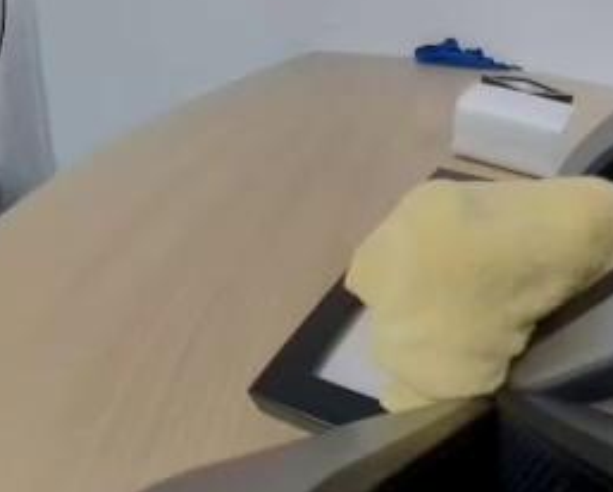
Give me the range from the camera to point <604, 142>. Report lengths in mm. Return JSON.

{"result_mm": 95}

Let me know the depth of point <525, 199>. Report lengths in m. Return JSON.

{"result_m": 0.093}

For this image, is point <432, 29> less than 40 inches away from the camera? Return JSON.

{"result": true}

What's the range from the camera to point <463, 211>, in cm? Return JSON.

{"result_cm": 9.7}

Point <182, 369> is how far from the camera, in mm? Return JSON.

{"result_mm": 158}

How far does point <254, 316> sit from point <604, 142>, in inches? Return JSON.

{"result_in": 6.6}

